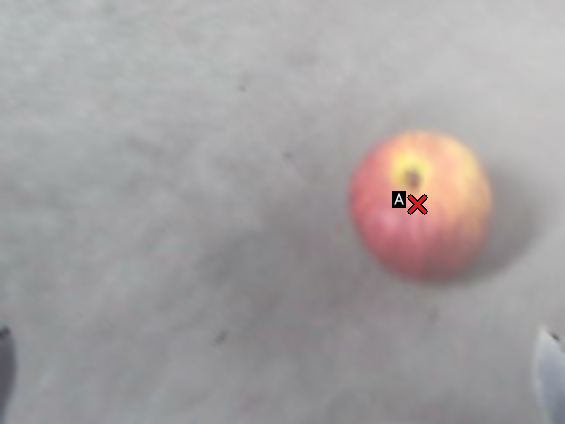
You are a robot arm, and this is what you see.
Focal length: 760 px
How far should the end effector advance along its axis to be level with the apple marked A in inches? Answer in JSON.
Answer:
{"value_in": 8.8}
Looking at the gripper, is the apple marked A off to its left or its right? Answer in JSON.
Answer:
{"value": "right"}
